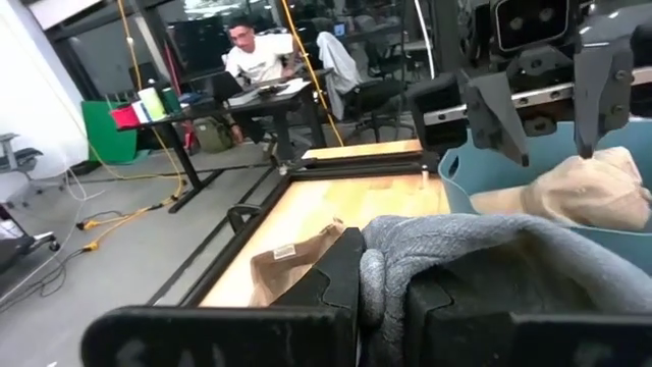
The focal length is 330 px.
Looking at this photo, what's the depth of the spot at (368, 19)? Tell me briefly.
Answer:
Roughly 10.8 ft.
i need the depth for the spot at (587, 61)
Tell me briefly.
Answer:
Its depth is about 0.7 ft.
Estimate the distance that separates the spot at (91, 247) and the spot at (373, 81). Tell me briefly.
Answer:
~9.4 ft
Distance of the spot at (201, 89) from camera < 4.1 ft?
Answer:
No
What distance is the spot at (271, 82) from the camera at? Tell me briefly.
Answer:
It's 8.4 ft away.
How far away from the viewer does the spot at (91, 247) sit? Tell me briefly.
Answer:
Roughly 9.1 ft from the viewpoint.
